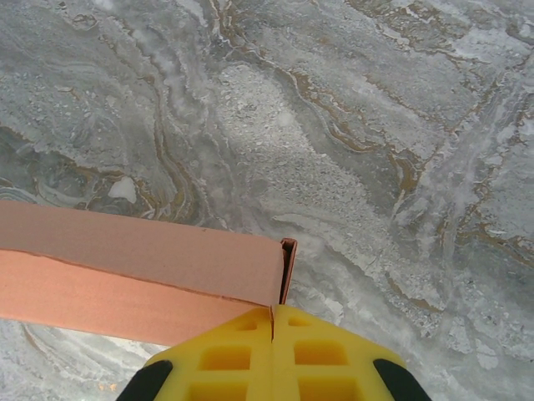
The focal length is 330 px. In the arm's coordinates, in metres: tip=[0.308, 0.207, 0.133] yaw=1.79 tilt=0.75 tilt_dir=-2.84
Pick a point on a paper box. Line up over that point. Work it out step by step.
Paper box: at (143, 263)
Where the gripper would land: (285, 313)
Gap right in the picture: about -0.041 m
Gap up in the picture: about 0.018 m
Picture right, in the arm's axes = (cos(yaw), sin(yaw)) = (cos(1.79), sin(1.79)) = (-0.217, 0.976)
Picture up, in the arm's axes = (-sin(yaw), cos(yaw)) = (-0.976, -0.217)
Move = gap right * picture right + gap up * picture up = -0.041 * (-0.217, 0.976) + 0.018 * (-0.976, -0.217) = (-0.009, -0.044) m
Target = tip + move = (0.308, 0.207) + (-0.009, -0.044) = (0.299, 0.163) m
Length of the move = sqrt((-0.009)^2 + (-0.044)^2) = 0.045 m
Lined up before moving (within 0.02 m)? 0.045 >= 0.02, so no
